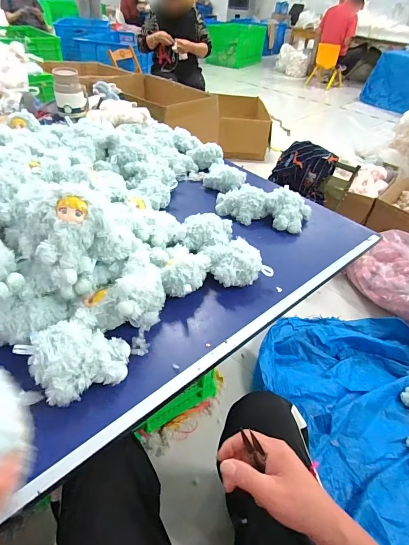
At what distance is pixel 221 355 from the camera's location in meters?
0.527

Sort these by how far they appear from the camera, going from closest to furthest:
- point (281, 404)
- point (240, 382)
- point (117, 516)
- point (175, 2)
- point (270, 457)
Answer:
1. point (270, 457)
2. point (117, 516)
3. point (281, 404)
4. point (240, 382)
5. point (175, 2)

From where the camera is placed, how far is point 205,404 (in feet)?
3.292

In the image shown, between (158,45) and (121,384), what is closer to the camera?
(121,384)

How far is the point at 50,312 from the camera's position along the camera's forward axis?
510mm

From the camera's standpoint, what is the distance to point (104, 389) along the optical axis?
469mm

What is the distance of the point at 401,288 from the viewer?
4.062 ft

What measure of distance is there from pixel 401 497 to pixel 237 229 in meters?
0.812

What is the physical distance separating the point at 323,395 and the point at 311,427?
4.59 inches

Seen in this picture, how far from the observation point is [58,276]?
19.02 inches

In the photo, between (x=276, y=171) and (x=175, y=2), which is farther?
(x=175, y=2)

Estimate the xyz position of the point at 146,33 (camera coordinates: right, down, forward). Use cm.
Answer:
(-41.8, -171.1, 232.1)

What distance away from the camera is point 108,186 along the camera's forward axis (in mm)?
722

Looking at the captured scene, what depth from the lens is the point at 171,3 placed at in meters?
2.134

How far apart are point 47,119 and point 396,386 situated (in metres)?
1.518

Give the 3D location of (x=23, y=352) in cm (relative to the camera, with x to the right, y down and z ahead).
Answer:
(-25.6, 11.3, 45.8)

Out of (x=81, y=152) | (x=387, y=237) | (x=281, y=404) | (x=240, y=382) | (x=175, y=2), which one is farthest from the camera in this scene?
(x=175, y=2)

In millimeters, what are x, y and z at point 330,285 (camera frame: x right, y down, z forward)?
(572, 60, 1478)

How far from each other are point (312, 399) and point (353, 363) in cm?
23.0

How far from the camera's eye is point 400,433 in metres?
0.986

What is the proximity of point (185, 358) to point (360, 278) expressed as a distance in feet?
3.674

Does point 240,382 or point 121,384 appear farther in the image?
point 240,382

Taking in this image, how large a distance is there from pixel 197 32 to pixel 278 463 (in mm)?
2705
